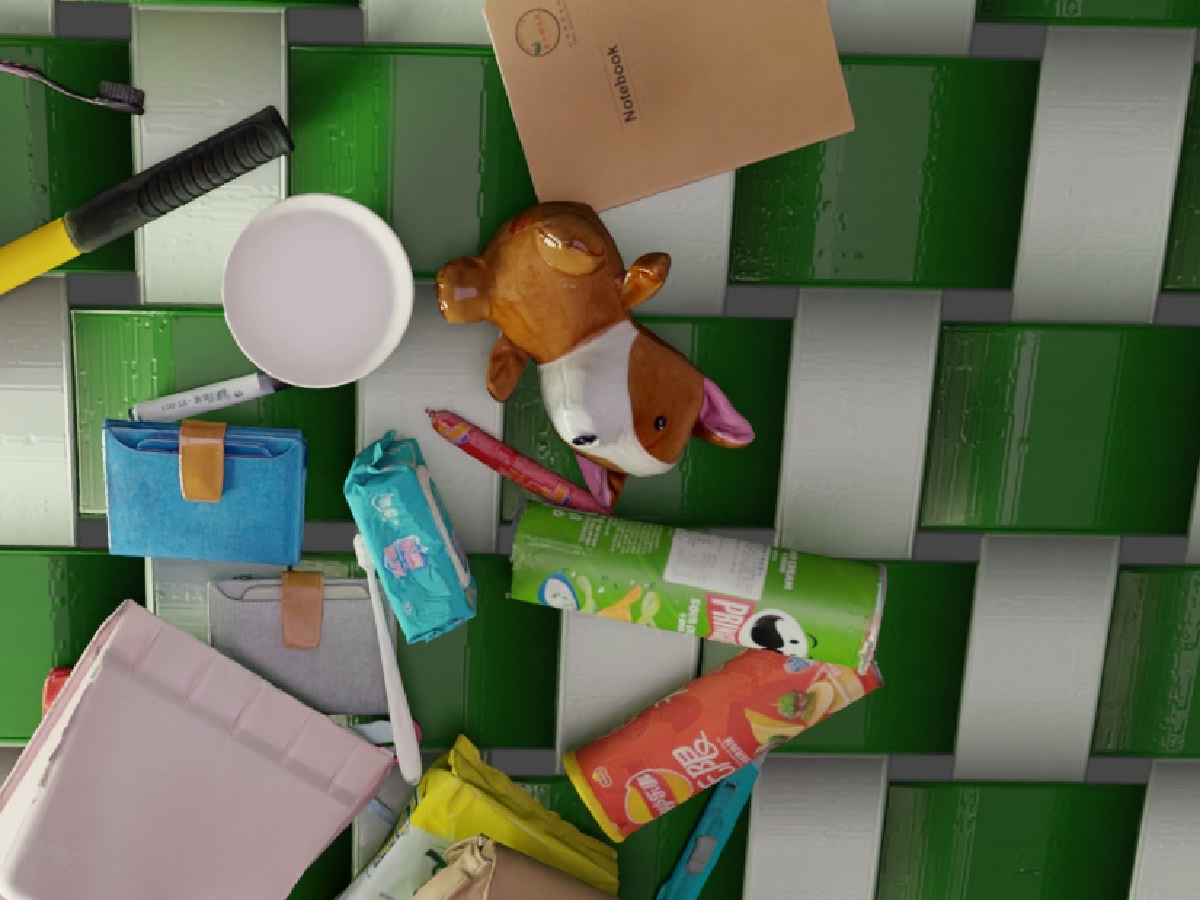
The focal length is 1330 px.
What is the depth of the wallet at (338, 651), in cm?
92.3
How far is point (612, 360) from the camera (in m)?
0.77
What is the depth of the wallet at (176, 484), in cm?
88.8
